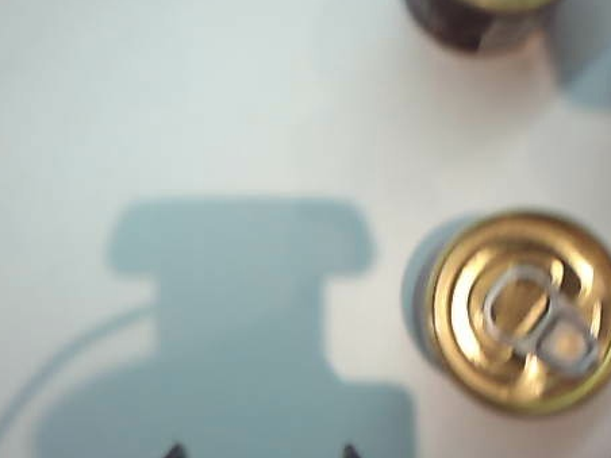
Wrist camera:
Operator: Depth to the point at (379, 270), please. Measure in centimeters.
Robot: It's about 20.2 cm away.
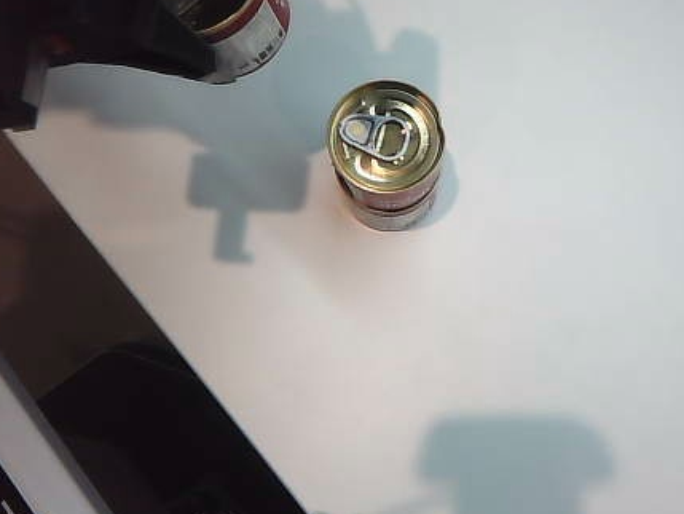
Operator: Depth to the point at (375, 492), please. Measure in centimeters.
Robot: It's about 36.3 cm away.
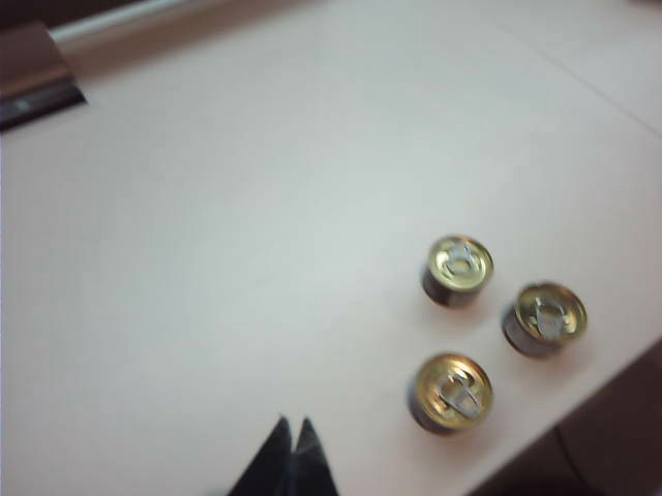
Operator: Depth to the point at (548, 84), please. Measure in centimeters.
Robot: It's about 58.4 cm away.
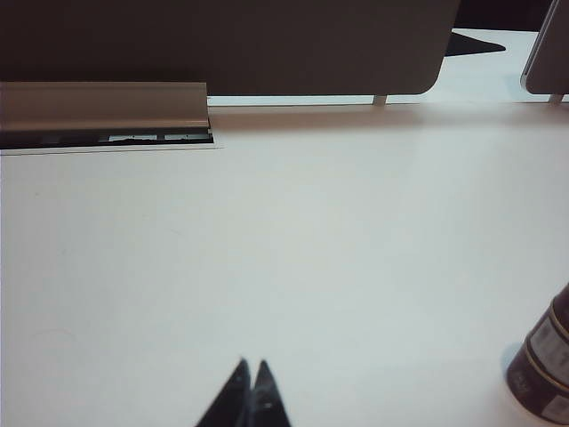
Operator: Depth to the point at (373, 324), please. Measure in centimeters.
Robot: It's about 32.9 cm away.
